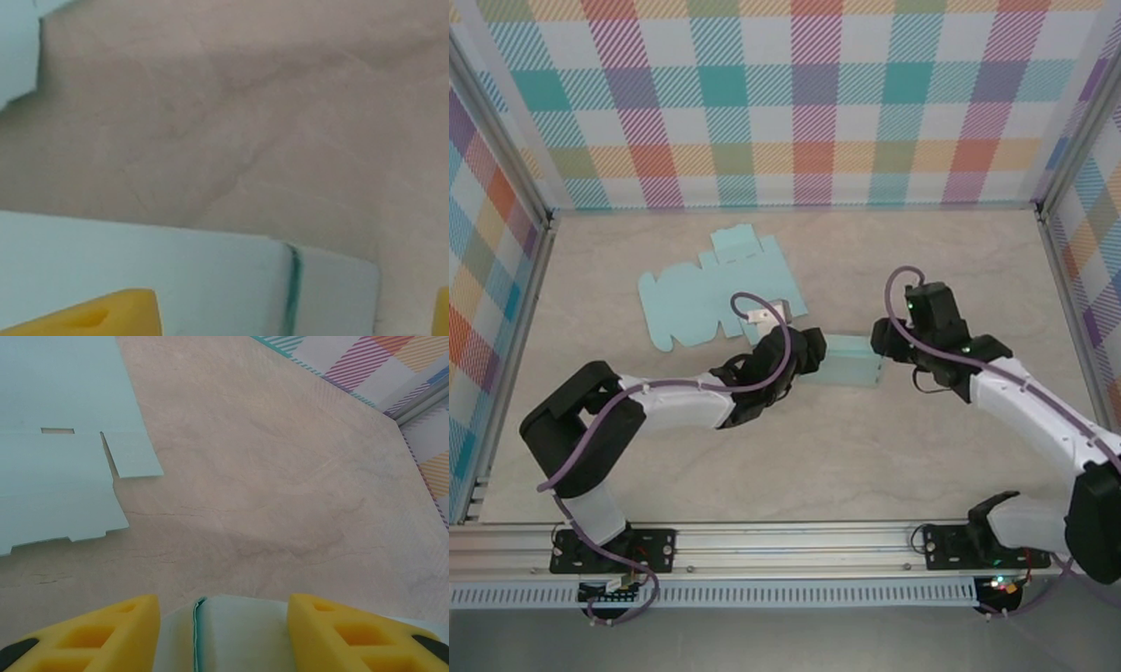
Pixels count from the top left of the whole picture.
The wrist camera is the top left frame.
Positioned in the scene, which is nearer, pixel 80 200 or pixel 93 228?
pixel 93 228

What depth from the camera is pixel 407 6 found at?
0.222 meters

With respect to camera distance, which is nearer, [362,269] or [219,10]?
[362,269]

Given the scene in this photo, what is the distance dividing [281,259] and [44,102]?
7.95 inches

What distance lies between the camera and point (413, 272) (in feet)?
0.694

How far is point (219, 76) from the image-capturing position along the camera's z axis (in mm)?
254

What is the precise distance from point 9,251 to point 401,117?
145mm

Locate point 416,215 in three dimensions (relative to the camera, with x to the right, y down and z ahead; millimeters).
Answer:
(72, 18, 213)

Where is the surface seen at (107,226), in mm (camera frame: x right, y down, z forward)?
(-28, 14, 145)

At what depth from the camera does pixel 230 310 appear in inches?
5.02

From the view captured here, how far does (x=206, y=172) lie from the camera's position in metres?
0.251

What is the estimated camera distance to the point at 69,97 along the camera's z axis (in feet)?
0.941

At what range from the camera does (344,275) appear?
0.167 m

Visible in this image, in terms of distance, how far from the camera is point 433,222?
0.690 ft

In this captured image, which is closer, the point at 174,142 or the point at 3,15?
the point at 174,142

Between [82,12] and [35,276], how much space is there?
177 mm

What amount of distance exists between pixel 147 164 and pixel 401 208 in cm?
11.4
